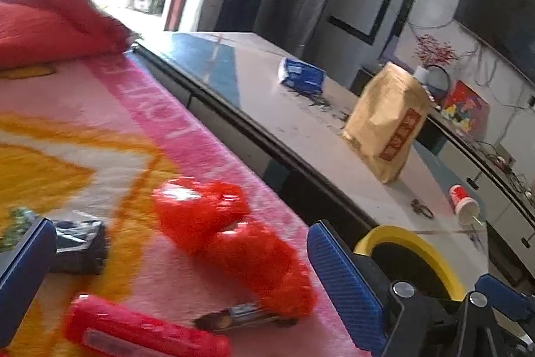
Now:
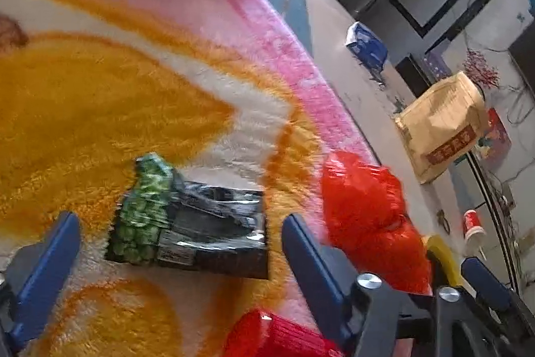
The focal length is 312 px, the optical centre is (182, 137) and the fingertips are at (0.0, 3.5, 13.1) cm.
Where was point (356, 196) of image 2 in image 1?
[179, 210]
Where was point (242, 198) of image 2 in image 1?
[82, 225]
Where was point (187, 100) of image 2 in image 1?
[57, 171]
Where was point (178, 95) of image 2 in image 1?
[50, 169]
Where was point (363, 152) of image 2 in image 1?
[239, 175]
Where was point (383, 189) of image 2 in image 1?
[211, 199]
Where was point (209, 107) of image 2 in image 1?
[73, 173]
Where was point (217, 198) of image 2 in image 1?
[65, 227]
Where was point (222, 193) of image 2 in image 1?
[69, 224]
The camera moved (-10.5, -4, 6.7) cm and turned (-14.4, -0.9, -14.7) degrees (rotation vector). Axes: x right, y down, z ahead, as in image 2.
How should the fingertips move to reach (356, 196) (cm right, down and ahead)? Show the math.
In image 1: (179, 210)
Lens distortion: too large to triangulate
Depth ≈ 15.3 cm
Right of the camera ≈ 9.7 cm
Down from the camera ≈ 3.3 cm
Offset = (right, down, depth) − fingertips = (9.7, 3.3, 15.3) − (0.0, 3.5, 13.1) = (9.7, -0.2, 2.2) cm
Between the fingers? no
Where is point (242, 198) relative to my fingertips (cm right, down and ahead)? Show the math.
In image 1: (82, 225)
Lens distortion: too large to triangulate
Depth ≈ 14.7 cm
Right of the camera = (x − centre x) × depth / focal length = (242 − 182) × 14.7 / 312 = 2.8 cm
Down from the camera = (y − centre y) × depth / focal length = (198 − 137) × 14.7 / 312 = 2.9 cm
Offset = (right, down, depth) − fingertips = (2.8, 2.9, 14.7) − (0.0, 3.5, 13.1) = (2.8, -0.6, 1.6) cm
Between the fingers? no
